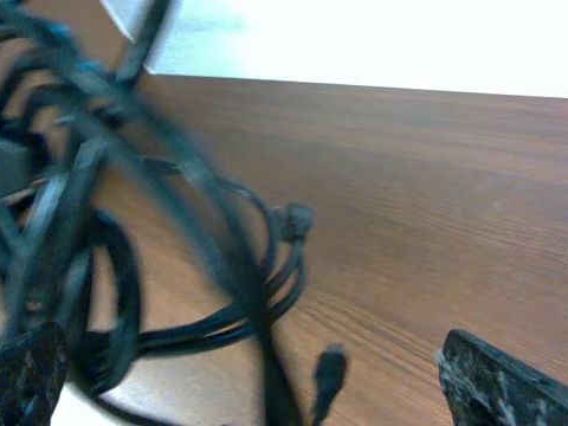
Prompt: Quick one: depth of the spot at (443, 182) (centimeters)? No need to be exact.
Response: 51 cm.

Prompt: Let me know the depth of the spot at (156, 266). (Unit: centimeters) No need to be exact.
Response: 60 cm.

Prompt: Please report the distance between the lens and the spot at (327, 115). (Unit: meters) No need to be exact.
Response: 0.68 m.

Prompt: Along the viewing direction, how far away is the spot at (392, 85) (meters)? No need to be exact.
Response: 0.67 m.

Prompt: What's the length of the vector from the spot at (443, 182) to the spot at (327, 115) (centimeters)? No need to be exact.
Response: 25 cm.

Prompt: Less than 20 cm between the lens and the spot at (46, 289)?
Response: Yes.

